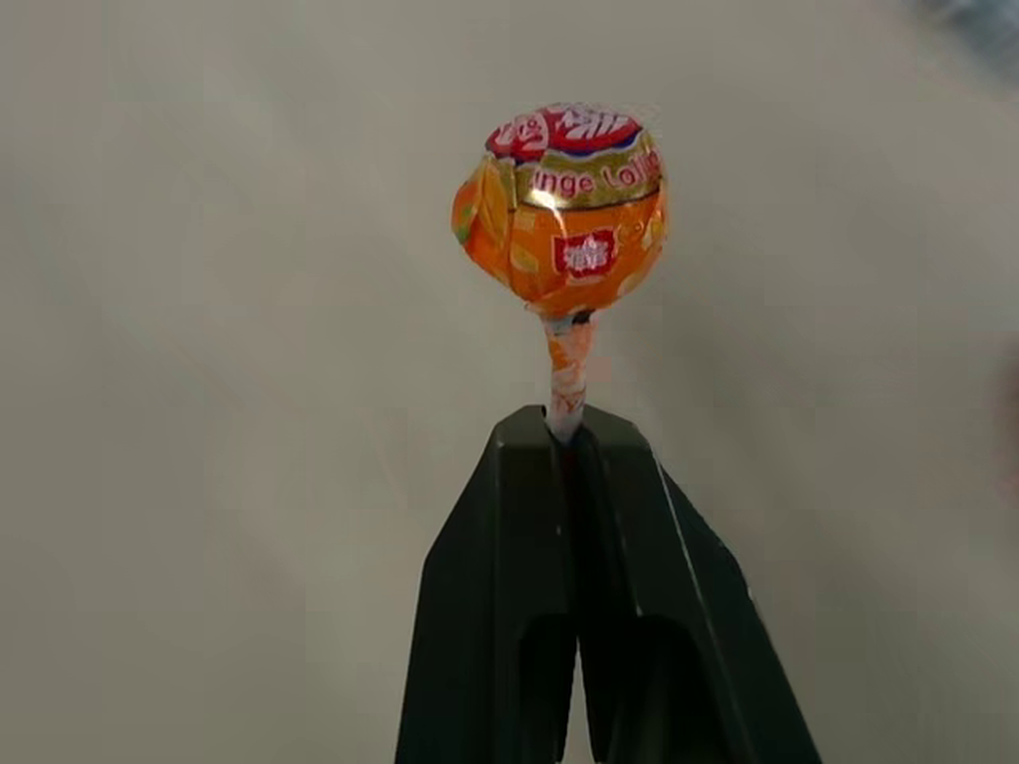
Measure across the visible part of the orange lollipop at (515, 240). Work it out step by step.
Physical size: about 2.7 cm
Endpoints: (452, 210), (626, 293)
Apparent size = sqrt((626 - 452)^2 + (293 - 210)^2) = 193 px
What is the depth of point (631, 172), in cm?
8.2
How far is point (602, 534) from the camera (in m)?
0.067
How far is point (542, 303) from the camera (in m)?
0.082
